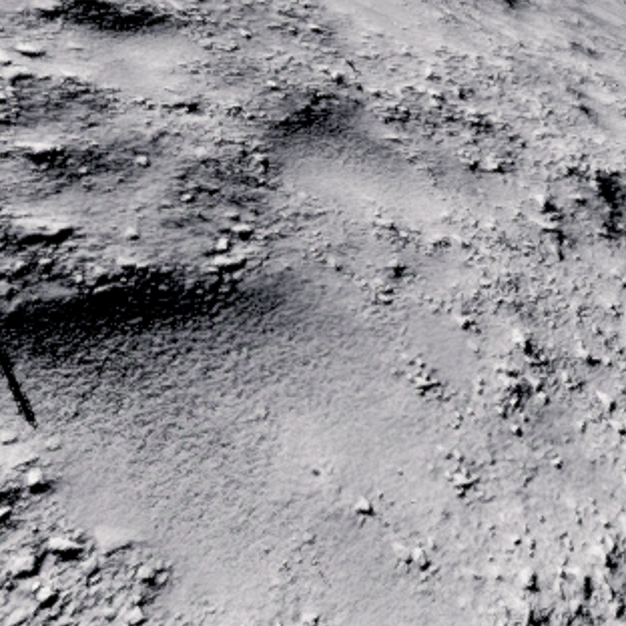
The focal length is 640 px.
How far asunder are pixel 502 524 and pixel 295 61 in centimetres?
275

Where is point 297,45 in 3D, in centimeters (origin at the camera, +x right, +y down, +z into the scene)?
(-9, -165, 380)

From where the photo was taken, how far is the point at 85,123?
8.41ft

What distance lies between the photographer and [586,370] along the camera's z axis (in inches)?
109

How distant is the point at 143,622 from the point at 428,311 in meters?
1.55

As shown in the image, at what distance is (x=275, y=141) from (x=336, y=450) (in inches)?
63.4

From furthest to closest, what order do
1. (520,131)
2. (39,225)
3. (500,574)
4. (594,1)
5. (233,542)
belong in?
(594,1)
(520,131)
(39,225)
(500,574)
(233,542)

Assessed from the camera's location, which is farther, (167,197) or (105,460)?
(167,197)

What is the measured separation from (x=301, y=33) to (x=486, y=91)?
149 centimetres

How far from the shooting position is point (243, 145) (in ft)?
9.47

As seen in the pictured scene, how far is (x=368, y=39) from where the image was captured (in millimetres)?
4283

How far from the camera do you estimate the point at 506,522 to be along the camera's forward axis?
2.09 m

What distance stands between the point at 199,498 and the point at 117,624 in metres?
0.35

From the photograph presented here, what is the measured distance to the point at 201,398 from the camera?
6.40ft

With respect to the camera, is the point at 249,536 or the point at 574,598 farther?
the point at 574,598

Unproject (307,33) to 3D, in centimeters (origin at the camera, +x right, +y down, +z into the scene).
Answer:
(-3, -180, 396)

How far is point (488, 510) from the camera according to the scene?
6.85ft

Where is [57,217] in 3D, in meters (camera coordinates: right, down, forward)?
(-0.87, -0.33, 2.19)

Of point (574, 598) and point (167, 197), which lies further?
point (167, 197)

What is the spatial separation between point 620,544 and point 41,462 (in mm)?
1844

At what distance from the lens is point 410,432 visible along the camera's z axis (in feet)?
7.11

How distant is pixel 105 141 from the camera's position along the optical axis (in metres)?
2.54

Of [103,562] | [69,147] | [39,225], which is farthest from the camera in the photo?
[69,147]
